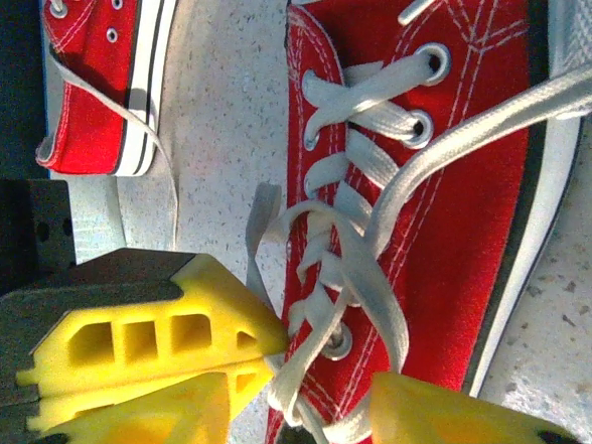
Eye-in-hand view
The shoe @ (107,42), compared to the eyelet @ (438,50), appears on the left side in the image.
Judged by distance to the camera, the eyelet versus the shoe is closer.
